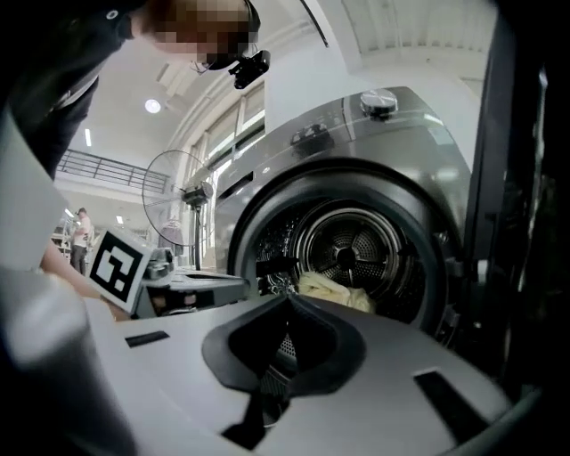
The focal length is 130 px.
[request] How far apart are the point at (182, 180) and the point at (323, 274) in real space, point to point?
[reply] Around 4545 mm
[request] please estimate depth for the point at (258, 173)
[reply] Around 284 mm
[request] Depth-wise, which is further back, the point at (402, 235) or the point at (220, 272)?
[reply] The point at (402, 235)
